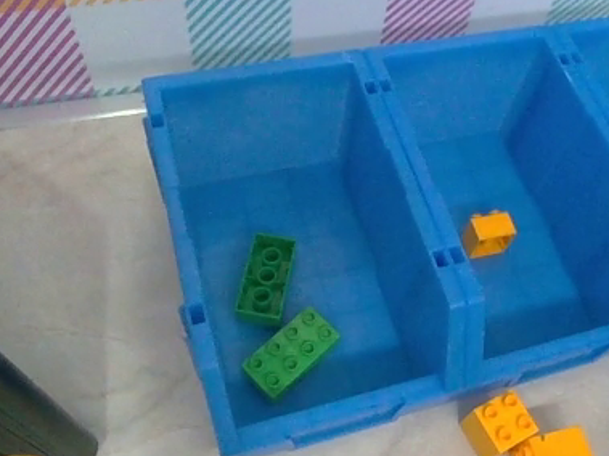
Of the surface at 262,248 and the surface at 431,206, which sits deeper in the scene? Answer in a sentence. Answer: Measured from the camera, the farther of the surface at 262,248 and the surface at 431,206 is the surface at 262,248.
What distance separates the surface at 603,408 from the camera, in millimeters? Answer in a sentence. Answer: Looking through the camera, the surface at 603,408 is about 436 mm away.
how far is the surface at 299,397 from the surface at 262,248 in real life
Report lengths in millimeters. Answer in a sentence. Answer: The actual distance between the surface at 262,248 and the surface at 299,397 is close to 114 mm.
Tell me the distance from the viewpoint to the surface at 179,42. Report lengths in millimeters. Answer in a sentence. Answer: In this image, the depth of the surface at 179,42 is roughly 553 mm.
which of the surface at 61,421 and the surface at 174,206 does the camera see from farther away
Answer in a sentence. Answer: Checking the surface at 61,421 against the surface at 174,206, the farther from the camera turns out to be the surface at 174,206.
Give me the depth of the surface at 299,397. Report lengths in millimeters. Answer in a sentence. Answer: The distance from the camera to the surface at 299,397 is 431 mm.
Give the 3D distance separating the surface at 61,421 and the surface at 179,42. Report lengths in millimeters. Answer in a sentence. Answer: A string stretched from the surface at 61,421 to the surface at 179,42 would measure 342 mm.
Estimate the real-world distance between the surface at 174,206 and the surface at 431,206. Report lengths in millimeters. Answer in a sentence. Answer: The Euclidean distance from the surface at 174,206 to the surface at 431,206 measures 153 mm.
